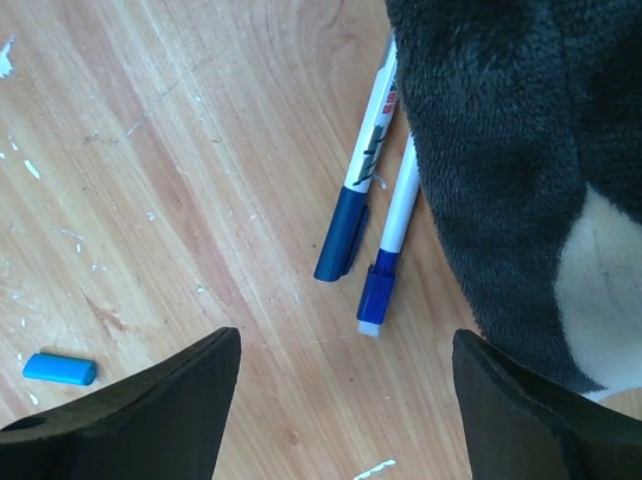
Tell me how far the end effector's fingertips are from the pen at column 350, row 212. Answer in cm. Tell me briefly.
The pen at column 350, row 212 is 6 cm away.
